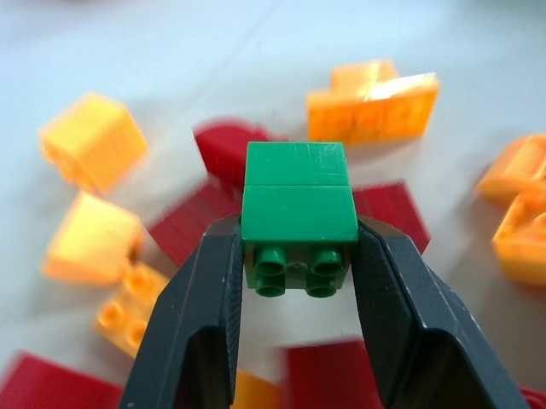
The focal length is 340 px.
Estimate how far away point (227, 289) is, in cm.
6.4
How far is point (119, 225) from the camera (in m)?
0.153
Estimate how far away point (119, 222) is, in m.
0.154
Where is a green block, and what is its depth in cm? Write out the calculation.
Position in the image: (275, 164)
Edges: (246, 164), (346, 164)
Span in the image = 346 - 246 = 100 px
Physical span ≈ 3.0 cm
Distance from the camera = focal length * physical span / span in the image = 340 * 3.0 / 100 = 10.2 cm
